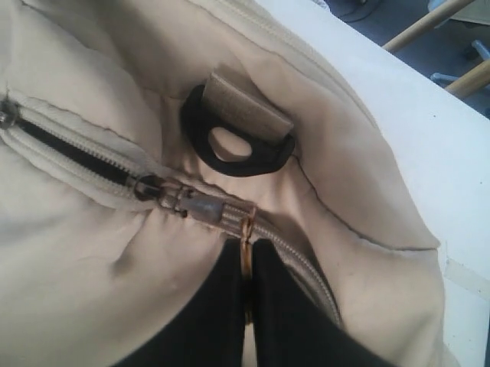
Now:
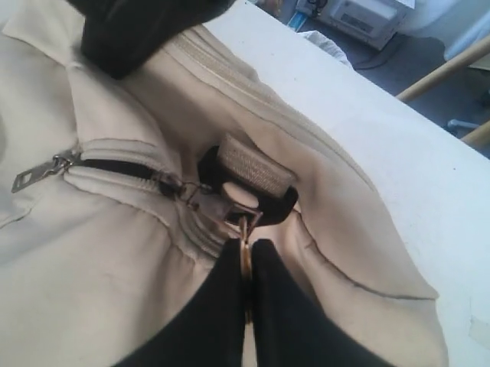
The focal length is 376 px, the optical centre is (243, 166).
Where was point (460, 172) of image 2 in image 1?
[440, 119]
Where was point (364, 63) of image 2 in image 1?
[348, 16]
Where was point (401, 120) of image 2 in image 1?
[382, 67]
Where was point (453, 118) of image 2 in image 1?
[436, 71]
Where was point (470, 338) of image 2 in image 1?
[446, 278]
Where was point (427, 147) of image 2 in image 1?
[408, 95]
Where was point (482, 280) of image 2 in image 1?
[459, 223]
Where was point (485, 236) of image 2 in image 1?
[462, 181]
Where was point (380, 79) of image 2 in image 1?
[364, 32]
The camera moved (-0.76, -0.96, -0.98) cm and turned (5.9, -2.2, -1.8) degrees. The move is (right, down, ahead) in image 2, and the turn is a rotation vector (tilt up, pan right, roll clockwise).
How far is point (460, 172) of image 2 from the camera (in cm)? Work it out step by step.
In image 1: (440, 119)
Lens distortion: small
Without the rotation = (440, 119) rotated by (-5.9, 2.2, 1.8) degrees = (458, 164)
Parallax in y = 164 - 172 = -8 px, too small to triangulate
Depth ≈ 47.9 cm
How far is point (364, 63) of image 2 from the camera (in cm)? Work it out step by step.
In image 1: (348, 16)
Lens distortion: small
Without the rotation = (348, 16) rotated by (-5.9, 2.2, 1.8) degrees = (364, 61)
Parallax in y = 61 - 63 = -2 px, too small to triangulate
Depth ≈ 277.1 cm
